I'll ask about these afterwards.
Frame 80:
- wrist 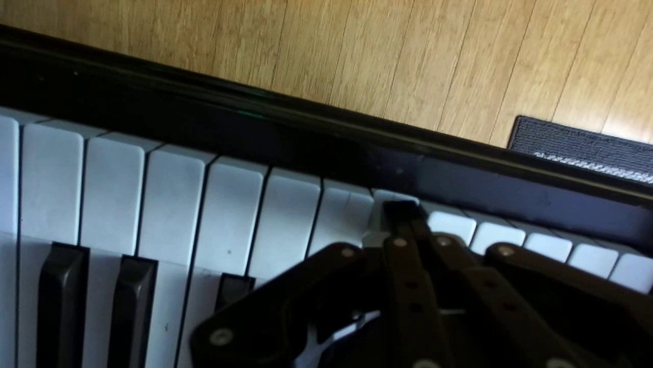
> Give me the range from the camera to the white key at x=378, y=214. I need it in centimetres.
about 16.2 centimetres
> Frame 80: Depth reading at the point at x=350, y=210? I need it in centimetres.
about 16.0 centimetres
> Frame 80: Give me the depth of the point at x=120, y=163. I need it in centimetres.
about 14.9 centimetres
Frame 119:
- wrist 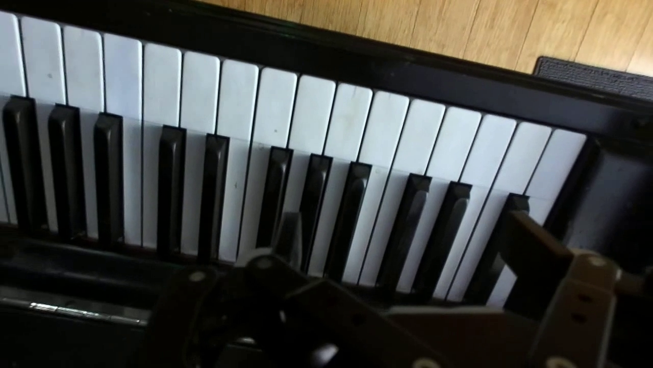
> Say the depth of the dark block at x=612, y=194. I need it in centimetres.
about 24.8 centimetres
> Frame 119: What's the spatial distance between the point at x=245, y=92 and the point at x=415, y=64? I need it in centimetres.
about 11.1 centimetres
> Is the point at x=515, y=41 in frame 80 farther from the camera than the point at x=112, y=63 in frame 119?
yes
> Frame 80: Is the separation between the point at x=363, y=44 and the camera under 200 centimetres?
yes
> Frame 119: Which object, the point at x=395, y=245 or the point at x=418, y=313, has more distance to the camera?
the point at x=395, y=245
